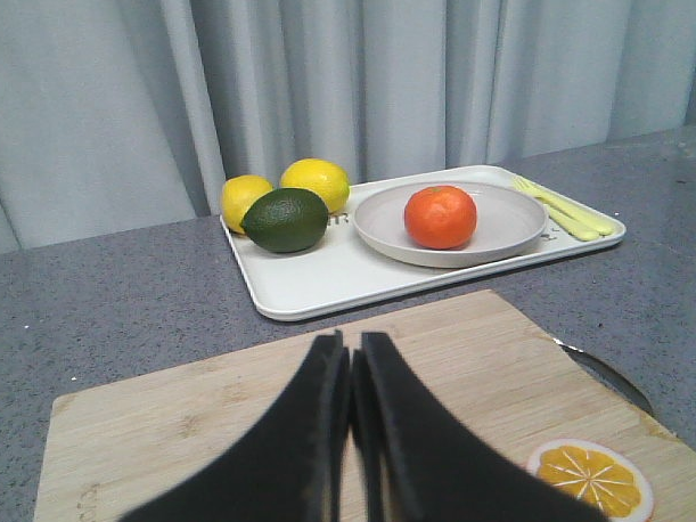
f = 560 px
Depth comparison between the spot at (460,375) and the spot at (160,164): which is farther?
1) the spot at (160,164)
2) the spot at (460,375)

1

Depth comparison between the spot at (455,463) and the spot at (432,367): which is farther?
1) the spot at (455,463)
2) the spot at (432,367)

2

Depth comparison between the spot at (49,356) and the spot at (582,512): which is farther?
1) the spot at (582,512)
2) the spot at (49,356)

2

